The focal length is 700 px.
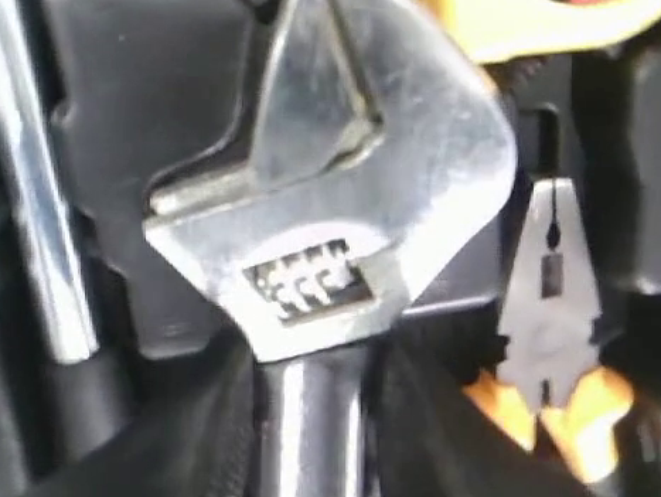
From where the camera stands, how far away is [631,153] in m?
0.154

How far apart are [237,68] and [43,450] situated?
93 mm

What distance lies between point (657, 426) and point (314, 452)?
10.5 cm

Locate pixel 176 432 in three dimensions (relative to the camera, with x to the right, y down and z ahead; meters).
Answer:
(-0.018, 0.021, 0.081)

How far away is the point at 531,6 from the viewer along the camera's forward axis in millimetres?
134

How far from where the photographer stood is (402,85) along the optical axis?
9.5 cm

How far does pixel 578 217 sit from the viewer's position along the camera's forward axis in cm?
16.7

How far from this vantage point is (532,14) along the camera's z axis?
0.134m

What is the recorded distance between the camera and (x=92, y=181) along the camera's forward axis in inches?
5.28

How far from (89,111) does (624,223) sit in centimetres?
11.8

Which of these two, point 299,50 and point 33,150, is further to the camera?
point 33,150

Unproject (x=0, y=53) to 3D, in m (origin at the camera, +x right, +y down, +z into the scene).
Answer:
(-0.060, -0.036, 0.124)

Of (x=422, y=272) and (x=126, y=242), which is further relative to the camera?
(x=126, y=242)

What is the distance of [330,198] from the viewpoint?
3.98 inches

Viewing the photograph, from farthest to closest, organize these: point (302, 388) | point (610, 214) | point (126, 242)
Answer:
1. point (610, 214)
2. point (126, 242)
3. point (302, 388)

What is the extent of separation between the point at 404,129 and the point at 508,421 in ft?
0.363

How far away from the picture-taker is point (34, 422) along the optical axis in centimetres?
15.0

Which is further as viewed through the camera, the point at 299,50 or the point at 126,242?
the point at 126,242

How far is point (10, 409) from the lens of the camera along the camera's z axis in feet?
0.474

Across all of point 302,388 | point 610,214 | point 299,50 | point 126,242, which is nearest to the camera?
point 299,50

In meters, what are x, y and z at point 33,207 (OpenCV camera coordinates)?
(-0.058, -0.008, 0.134)

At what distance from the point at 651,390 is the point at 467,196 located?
111mm

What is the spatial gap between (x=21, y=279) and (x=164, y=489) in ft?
0.286
